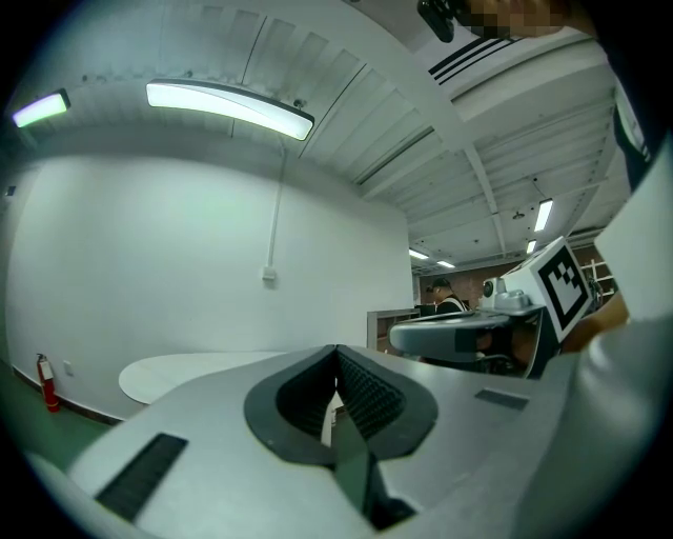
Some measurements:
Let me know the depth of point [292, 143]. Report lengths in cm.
approximately 130.4 centimetres
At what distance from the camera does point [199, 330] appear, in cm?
approximately 82.6 centimetres
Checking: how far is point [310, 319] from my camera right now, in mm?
approximately 1264 millimetres
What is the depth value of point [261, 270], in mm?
approximately 1131 millimetres
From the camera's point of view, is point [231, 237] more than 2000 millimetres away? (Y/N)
N
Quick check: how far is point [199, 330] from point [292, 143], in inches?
approximately 69.9 inches
